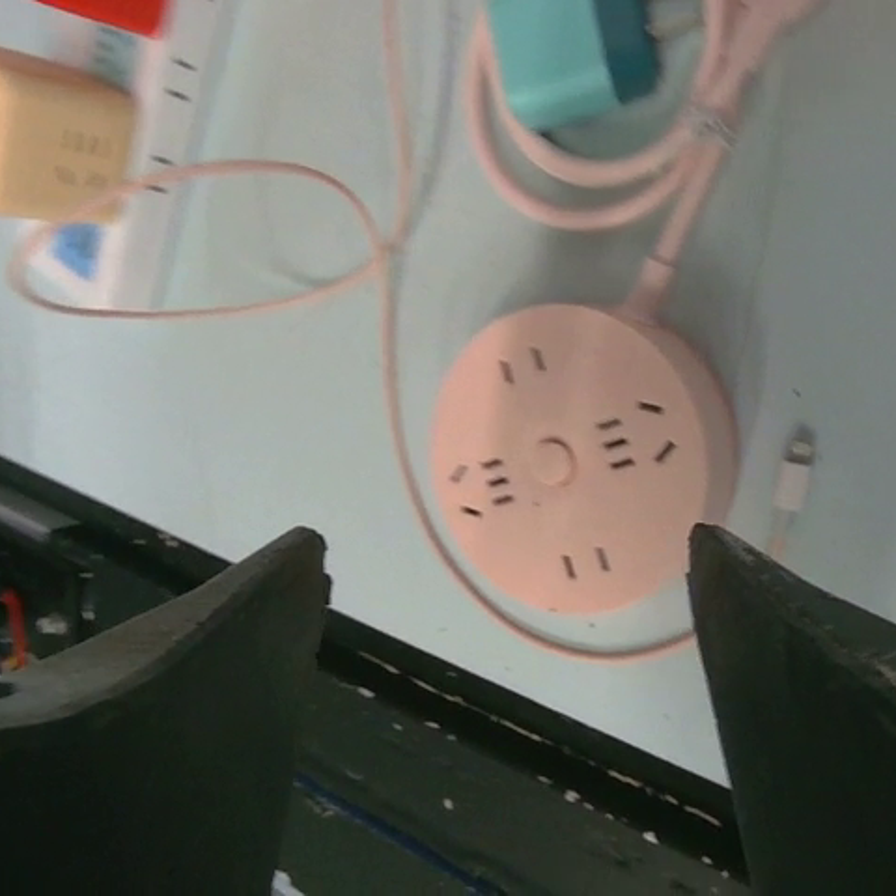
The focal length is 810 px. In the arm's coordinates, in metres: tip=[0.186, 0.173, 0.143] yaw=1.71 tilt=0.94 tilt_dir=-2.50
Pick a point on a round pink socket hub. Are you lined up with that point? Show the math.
Round pink socket hub: at (581, 434)
Spot straight below the gripper: (699, 483)
Gap right in the image ≈ -0.038 m
Gap up in the image ≈ 0.012 m
Image right, in the arm's axes = (cos(yaw), sin(yaw)) = (cos(1.71), sin(1.71)) = (-0.139, 0.990)
Image up, in the arm's axes = (-sin(yaw), cos(yaw)) = (-0.990, -0.139)
Move = gap right × image right + gap up × image up = -0.038 × (-0.139, 0.990) + 0.012 × (-0.990, -0.139) = (-0.007, -0.039) m
Target = tip + move = (0.186, 0.173) + (-0.007, -0.039) = (0.179, 0.134) m
Distance to move = √((-0.007)² + (-0.039)²) = 0.040 m
Lined up (within 0.02 m)? 0.040 ≥ 0.02, so no
